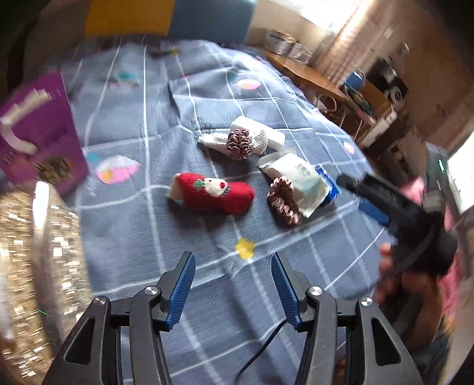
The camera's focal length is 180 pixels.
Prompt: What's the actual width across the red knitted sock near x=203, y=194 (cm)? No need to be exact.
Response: It's about 4 centimetres across.

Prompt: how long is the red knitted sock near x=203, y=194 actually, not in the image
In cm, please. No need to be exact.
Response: It comes to about 10 centimetres.

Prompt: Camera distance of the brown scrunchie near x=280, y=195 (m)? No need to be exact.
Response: The depth is 0.26 metres.

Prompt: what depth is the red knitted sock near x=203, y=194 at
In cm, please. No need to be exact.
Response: Estimated at 20 centimetres.

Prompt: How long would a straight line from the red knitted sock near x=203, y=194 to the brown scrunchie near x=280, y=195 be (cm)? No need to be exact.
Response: ~12 centimetres

